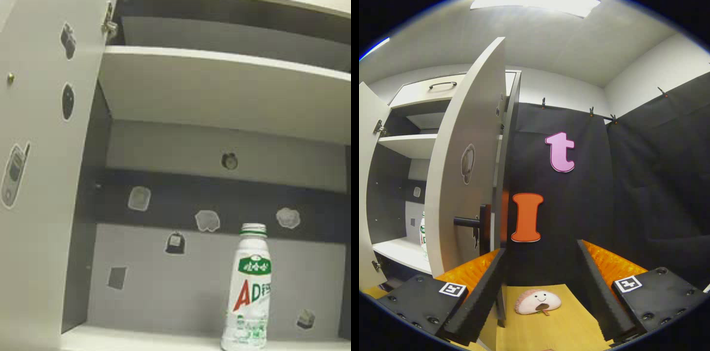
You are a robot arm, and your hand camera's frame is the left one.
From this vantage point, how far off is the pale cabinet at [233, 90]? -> 24 inches
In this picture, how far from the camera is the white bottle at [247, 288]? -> 19 inches
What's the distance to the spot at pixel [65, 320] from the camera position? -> 18 inches
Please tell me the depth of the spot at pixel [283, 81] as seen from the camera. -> 22 inches
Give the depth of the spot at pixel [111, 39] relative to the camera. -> 23 inches
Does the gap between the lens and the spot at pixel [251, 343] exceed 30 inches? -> no
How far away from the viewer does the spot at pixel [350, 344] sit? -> 22 inches
